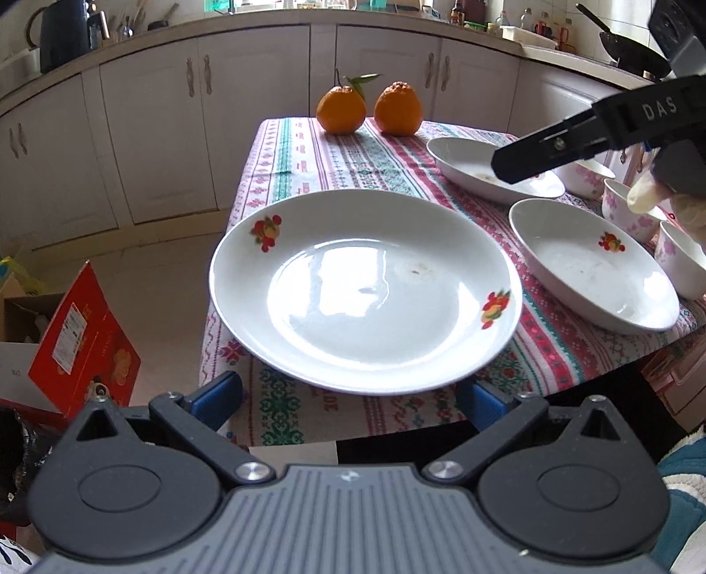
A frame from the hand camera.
- What's the camera depth reading for the surface at (431, 107)? No need to be exact.
- roughly 108 cm
- How far is it from the striped cloth seen at (336, 168) over to the red carton seen at (80, 345)? No need to be exact.
- roughly 61 cm
- Which one is closer to the lens, the red carton seen at (80, 345) or the surface at (396, 251), in this image?
- the surface at (396, 251)
- Is it more than 20 cm from the camera to the striped cloth seen at (336, 168)?
- yes
- what depth is the surface at (267, 94) at
No need to be exact.
- roughly 93 cm
- At what distance from the camera does the surface at (326, 474) appear? No need to be exact.
- roughly 6 cm
